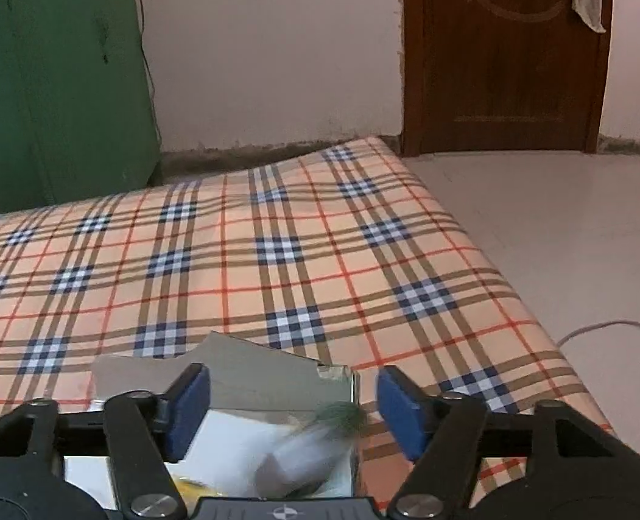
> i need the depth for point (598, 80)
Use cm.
150.8 centimetres.
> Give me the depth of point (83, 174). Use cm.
82.0 centimetres.
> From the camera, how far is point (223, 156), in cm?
149.3 centimetres.
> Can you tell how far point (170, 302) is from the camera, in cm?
34.0 centimetres.
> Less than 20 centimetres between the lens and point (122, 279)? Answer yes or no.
No.
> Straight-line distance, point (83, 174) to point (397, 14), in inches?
43.2 inches.
